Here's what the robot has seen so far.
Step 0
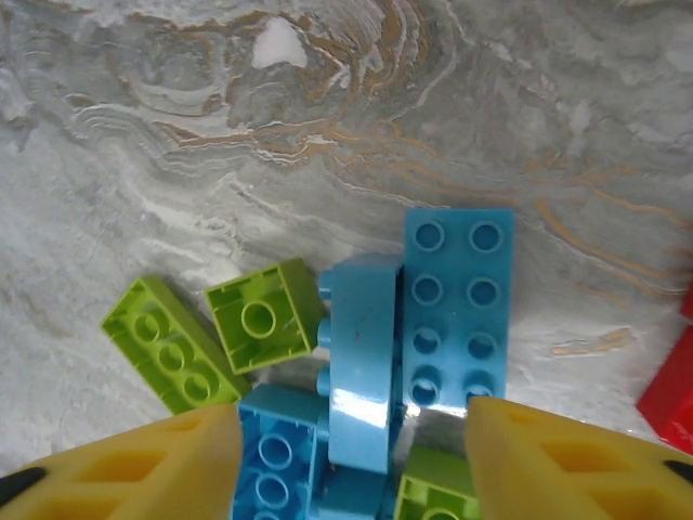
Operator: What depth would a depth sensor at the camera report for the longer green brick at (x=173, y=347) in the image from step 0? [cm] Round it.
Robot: 17 centimetres
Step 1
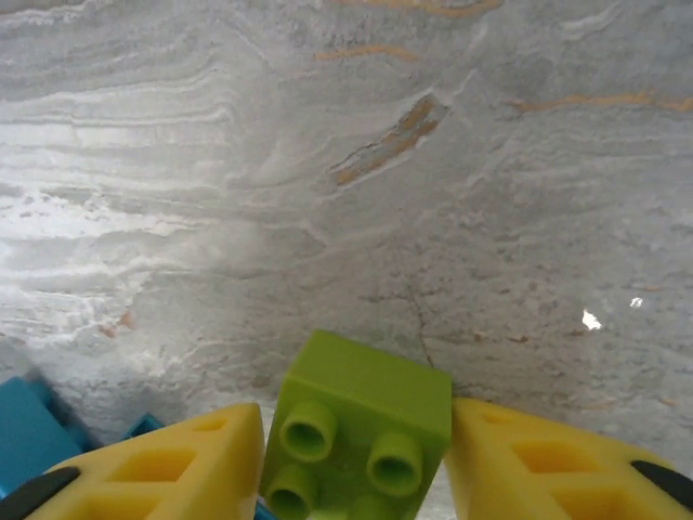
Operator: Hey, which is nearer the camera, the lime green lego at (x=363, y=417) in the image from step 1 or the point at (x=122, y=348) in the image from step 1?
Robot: the lime green lego at (x=363, y=417) in the image from step 1
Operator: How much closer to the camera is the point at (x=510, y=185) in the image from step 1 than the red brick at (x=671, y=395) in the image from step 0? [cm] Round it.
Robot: 4 centimetres
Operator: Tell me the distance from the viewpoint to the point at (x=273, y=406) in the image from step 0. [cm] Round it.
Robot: 15 centimetres
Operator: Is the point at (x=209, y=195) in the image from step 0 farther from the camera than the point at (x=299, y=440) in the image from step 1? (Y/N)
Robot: Y
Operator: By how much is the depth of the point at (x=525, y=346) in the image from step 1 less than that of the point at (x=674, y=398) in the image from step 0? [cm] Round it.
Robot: 3 centimetres
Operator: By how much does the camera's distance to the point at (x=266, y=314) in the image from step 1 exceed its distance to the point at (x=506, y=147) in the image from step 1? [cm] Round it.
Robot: 2 centimetres
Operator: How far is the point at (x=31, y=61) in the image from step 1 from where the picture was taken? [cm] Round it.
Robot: 9 centimetres
